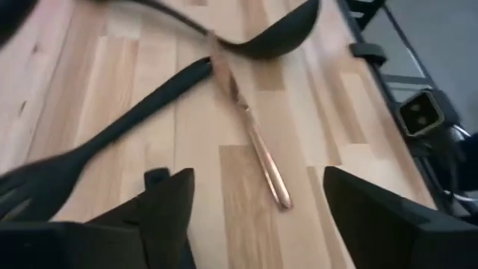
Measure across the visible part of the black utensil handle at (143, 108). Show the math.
Real span ≈ 16.5 cm
Opposite edges: (81, 152), (210, 62)
Span in pixels = √((210 - 81)² + (152 - 62)²) = 157 px
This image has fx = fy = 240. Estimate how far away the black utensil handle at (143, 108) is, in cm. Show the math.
Depth = focal length × real span / span in pixels = 240 × 16.5 / 157 = 25.2 cm
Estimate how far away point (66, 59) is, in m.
0.27
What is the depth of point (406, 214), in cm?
6.4
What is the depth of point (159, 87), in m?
0.26
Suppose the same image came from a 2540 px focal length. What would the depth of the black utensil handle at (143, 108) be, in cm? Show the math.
Depth = focal length × real span / span in pixels = 2540 × 16.5 / 157 = 266.9 cm
